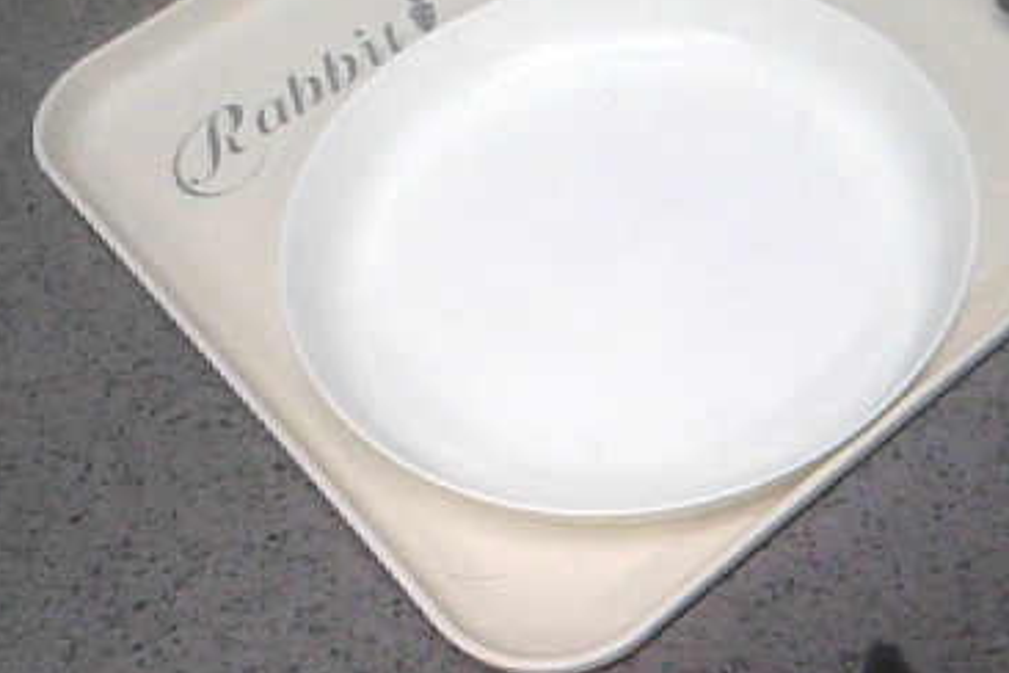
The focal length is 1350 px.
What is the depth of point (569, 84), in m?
0.405
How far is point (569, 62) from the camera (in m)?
0.407
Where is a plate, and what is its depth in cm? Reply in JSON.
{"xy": [627, 246], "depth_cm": 37.2}
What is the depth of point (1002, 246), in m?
0.361
